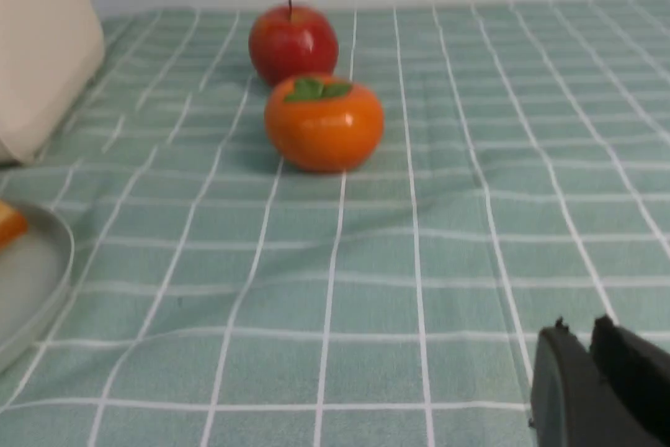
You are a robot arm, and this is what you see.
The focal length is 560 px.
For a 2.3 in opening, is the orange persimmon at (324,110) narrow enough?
no

